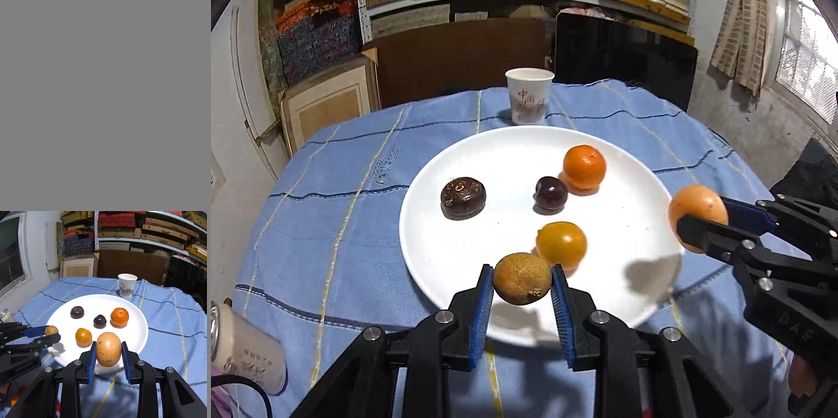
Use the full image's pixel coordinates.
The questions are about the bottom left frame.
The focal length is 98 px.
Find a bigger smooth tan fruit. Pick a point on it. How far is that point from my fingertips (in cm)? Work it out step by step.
Where the fingertips would meet: pixel (110, 346), depth ≈ 12.9 cm
Bigger smooth tan fruit: pixel (108, 348), depth ≈ 10.4 cm
Forward = object depth - fingertip depth = 10.4 - 12.9 = -2.5 cm
Right of the fingertips ≈ -0.2 cm
Down from the fingertips ≈ -0.5 cm
Straight-line distance = sqrt(forward^2 + right^2 + down^2) = sqrt((-2.5)^2 + (-0.2)^2 + (-0.5)^2) = 2.6 cm
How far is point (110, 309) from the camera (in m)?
0.304
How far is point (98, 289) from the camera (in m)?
0.432
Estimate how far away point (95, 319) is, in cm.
24.6
